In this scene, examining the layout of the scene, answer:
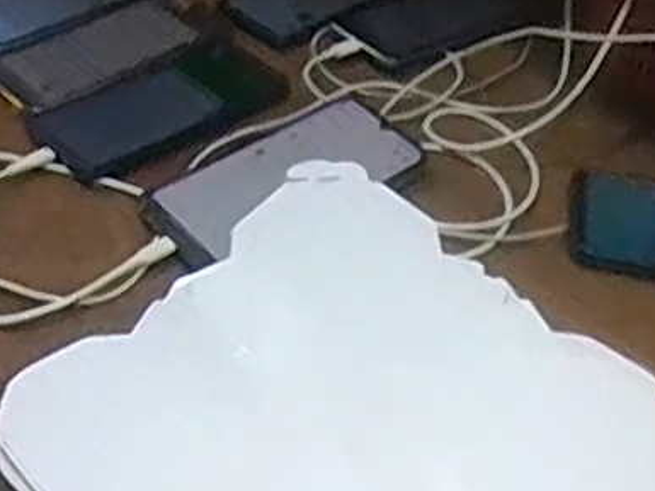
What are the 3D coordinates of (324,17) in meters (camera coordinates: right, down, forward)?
(-0.003, -0.176, 0.770)

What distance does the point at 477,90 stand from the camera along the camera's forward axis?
0.707 m

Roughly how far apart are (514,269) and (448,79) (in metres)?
0.169

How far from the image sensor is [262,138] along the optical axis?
0.625 metres

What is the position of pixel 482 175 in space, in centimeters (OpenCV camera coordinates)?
(9.7, -4.4, 63.6)

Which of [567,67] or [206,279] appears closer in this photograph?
[206,279]

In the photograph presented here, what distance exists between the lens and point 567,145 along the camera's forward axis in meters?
0.668

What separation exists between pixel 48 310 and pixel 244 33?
0.292m

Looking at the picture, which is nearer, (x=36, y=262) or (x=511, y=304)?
(x=511, y=304)

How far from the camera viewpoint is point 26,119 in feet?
2.136

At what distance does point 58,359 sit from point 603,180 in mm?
339

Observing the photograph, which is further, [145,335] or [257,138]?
[257,138]

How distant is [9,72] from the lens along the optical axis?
0.677 metres

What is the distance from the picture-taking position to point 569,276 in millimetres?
590

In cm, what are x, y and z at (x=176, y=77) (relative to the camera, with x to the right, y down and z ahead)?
(-10.5, -11.7, 69.2)

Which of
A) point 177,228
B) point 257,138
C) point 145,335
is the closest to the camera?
point 145,335

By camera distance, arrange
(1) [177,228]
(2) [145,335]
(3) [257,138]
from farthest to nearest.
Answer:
(3) [257,138] > (1) [177,228] > (2) [145,335]

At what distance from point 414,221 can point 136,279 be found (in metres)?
0.156

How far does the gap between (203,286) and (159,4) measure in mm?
301

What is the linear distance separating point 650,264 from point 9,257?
0.377 metres

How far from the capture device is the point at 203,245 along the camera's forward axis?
0.557 m

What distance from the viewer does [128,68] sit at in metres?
0.695

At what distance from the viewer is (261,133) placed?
640 millimetres
